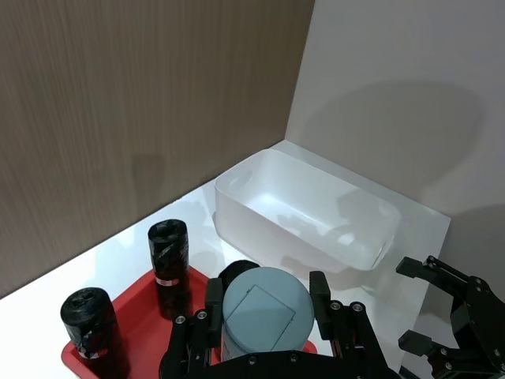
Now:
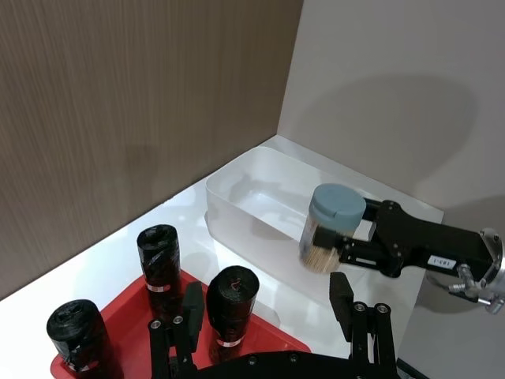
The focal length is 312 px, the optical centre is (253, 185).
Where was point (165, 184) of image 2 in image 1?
[174, 184]
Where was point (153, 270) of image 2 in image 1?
[163, 263]
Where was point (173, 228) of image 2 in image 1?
[183, 223]
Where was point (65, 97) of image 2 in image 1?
[83, 96]
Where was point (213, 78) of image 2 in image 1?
[223, 82]
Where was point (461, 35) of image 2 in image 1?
[468, 41]
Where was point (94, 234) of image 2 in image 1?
[105, 231]
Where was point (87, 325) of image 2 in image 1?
[99, 312]
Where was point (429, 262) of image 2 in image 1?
moved
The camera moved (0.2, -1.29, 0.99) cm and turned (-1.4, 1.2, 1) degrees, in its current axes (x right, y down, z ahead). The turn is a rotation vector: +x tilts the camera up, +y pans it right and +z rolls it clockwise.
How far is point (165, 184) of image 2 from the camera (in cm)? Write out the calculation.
Match in image 1: (174, 184)
Lens distortion: small
With the camera's turn undone = (174, 184) rotated by (1.4, -1.2, -1) degrees = (167, 178)
Parallax in y = 178 - 184 = -6 px, too small to triangulate
Depth by eye ≈ 62.9 cm
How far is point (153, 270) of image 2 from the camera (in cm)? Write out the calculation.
Match in image 1: (163, 263)
Lens distortion: small
With the camera's turn undone = (163, 263) rotated by (1.4, -1.2, -1) degrees = (158, 257)
Parallax in y = 257 - 270 = -13 px
Pixels from centre = 257 - 185 = 72 px
Depth = (focal length × move down - pixels from centre × move ahead) / parallax = (312 × (-1.29) - 72 × 0.99) / (-13) = (-402.48 - 71.28) / (-13) = -473.76 / (-13) = 36.4 cm
